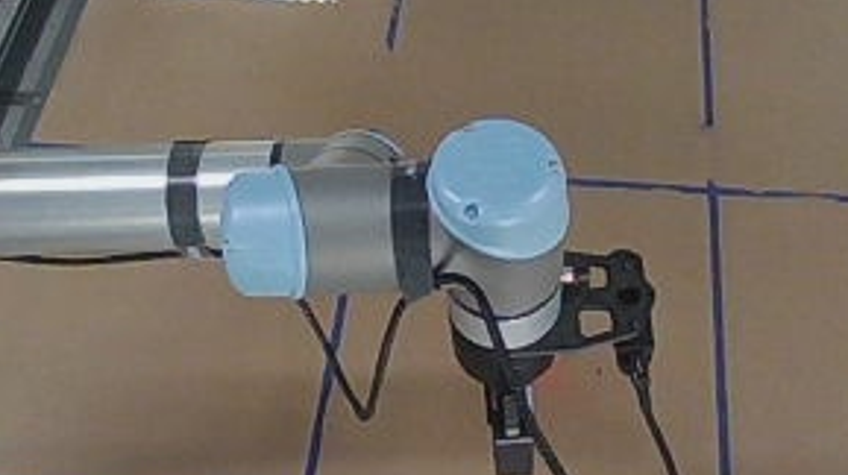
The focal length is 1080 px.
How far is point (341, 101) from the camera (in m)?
1.314
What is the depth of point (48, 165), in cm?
72.5
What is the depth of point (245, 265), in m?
0.600
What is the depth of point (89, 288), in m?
1.164
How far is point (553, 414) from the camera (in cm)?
108.1
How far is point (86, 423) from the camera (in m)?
1.078
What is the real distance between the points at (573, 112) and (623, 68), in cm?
9.8
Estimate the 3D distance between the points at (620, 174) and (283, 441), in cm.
48.1
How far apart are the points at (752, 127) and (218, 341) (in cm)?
66.1
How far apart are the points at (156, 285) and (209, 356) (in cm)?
10.8
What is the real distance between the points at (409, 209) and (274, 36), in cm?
84.5
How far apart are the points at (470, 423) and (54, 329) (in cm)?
45.1
